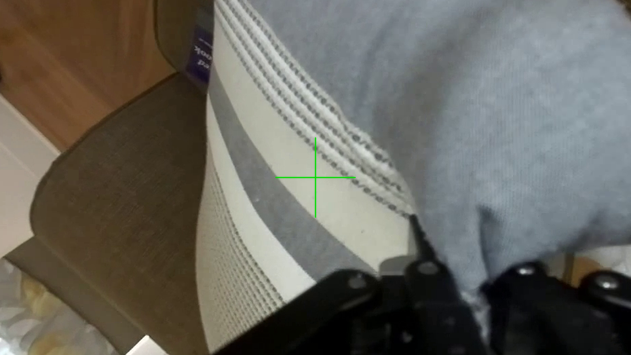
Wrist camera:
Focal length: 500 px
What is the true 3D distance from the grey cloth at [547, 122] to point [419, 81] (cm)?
4.5 centimeters
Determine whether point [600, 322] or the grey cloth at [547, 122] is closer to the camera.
point [600, 322]
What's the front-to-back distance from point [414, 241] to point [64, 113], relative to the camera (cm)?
225.8 centimeters
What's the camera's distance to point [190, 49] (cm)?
69.3 centimeters
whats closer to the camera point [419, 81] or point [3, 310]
point [419, 81]
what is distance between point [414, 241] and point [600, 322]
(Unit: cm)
6.4 centimeters
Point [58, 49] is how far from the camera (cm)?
206.2 centimeters
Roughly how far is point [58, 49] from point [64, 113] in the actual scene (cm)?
43.1 centimeters
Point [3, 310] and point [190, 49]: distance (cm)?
351.2 centimeters
